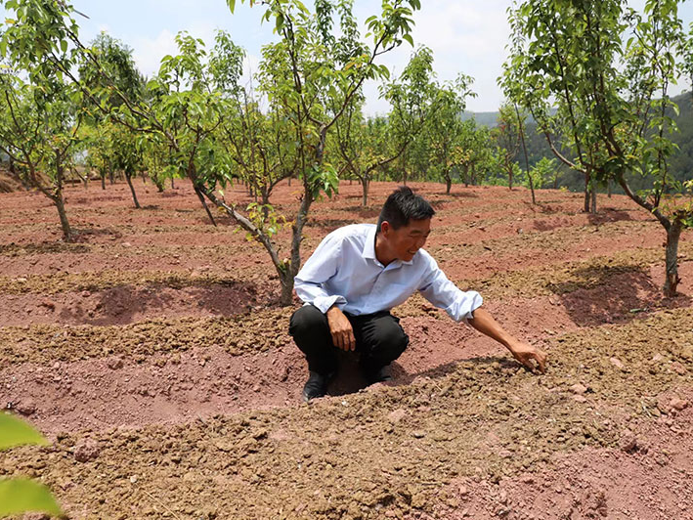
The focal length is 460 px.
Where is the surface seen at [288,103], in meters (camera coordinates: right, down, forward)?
(-0.61, -1.68, 4.91)

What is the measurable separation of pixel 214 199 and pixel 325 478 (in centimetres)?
328

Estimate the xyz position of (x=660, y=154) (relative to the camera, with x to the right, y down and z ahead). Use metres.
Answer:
(3.04, -1.02, 4.37)

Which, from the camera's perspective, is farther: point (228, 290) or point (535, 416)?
point (228, 290)

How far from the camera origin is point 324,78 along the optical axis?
403 cm

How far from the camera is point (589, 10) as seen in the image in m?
3.82

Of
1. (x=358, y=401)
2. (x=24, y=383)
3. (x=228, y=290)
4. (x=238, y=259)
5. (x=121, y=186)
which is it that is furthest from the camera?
(x=121, y=186)

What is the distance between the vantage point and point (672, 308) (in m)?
4.26

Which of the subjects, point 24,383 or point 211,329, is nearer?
point 24,383

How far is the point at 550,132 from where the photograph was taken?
25.1 feet

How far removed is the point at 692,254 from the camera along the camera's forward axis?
5.46 meters

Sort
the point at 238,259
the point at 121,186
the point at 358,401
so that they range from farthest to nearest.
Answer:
the point at 121,186, the point at 238,259, the point at 358,401

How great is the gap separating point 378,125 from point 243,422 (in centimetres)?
2520

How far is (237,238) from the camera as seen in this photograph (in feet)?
28.8

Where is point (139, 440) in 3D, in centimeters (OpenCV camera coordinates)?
(-100, 87, 223)

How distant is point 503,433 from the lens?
2.17m

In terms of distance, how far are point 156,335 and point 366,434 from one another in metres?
2.23

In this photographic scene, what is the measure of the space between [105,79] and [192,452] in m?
3.98

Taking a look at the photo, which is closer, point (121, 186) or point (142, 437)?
point (142, 437)

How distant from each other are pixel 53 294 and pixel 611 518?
17.4 ft

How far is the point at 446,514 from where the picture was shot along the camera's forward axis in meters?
1.71

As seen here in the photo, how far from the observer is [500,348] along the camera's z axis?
379 cm

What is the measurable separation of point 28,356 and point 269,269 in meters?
3.21
